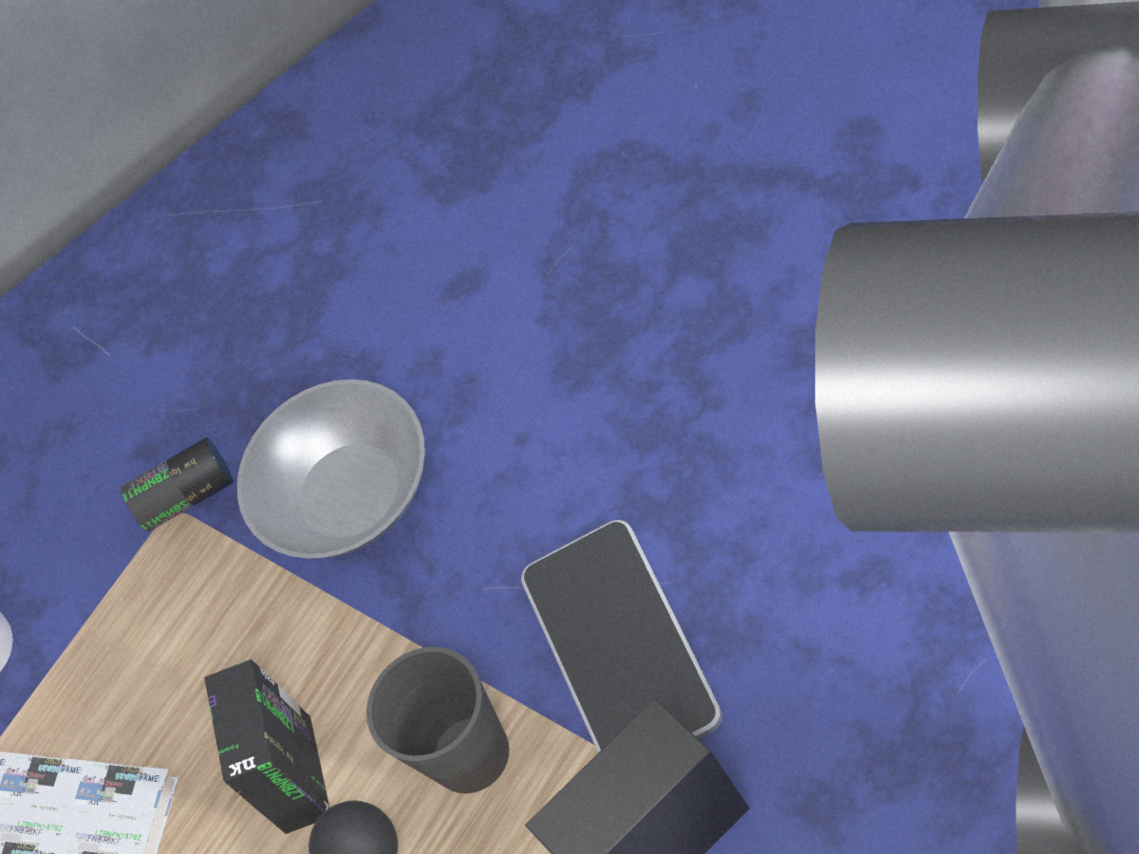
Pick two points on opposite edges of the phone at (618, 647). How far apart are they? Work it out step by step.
Physical span ~ 7.0 cm
Endpoints: (564, 674), (676, 619)
Span in pixels = sqrt((676 - 564)**2 + (674 - 619)**2) = 125 px
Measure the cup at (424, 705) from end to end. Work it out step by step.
Physical span ~ 8.7 cm
Endpoints: (400, 657), (468, 792)
Span in pixels = sqrt((468 - 400)**2 + (792 - 657)**2) = 151 px
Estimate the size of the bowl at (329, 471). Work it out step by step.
Physical span ~ 12.0 cm
Endpoints: (261, 540), (402, 399)
Span in pixels = sqrt((402 - 261)**2 + (540 - 399)**2) = 199 px
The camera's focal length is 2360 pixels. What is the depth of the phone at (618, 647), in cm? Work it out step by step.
Depth = focal length * physical span / span in pixels = 2360 * 7.0 / 125 = 132.2 cm
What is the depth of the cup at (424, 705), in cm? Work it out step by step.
Depth = focal length * physical span / span in pixels = 2360 * 8.7 / 151 = 136.0 cm
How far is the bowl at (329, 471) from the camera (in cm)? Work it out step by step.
Depth = focal length * physical span / span in pixels = 2360 * 12.0 / 199 = 142.3 cm
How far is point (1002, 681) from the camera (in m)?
1.254
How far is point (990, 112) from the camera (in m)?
0.930
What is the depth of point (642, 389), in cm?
141.2
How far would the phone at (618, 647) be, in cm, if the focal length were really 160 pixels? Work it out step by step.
Depth = focal length * physical span / span in pixels = 160 * 7.0 / 125 = 9.0 cm
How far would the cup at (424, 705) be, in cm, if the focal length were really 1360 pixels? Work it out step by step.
Depth = focal length * physical span / span in pixels = 1360 * 8.7 / 151 = 78.4 cm
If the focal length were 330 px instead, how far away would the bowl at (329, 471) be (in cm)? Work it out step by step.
Depth = focal length * physical span / span in pixels = 330 * 12.0 / 199 = 19.9 cm
